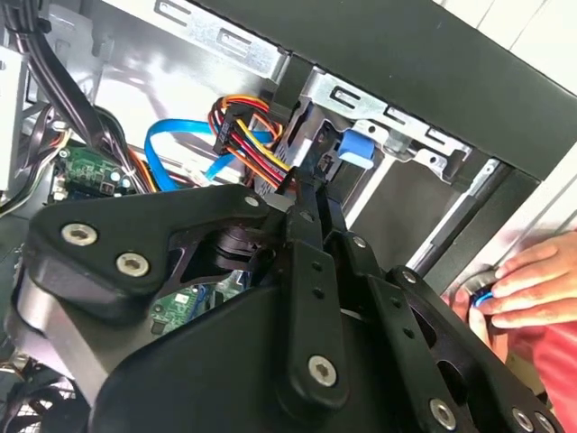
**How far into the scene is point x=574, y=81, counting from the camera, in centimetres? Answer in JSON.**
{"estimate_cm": 32.5}

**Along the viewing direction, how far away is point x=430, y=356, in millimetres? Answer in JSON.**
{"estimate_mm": 79}

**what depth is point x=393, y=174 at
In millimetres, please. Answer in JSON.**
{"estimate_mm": 274}

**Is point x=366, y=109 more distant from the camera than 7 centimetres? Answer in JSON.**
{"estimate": true}

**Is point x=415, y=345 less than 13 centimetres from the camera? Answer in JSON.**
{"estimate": true}

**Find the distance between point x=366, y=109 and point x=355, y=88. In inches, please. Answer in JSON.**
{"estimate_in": 0.4}

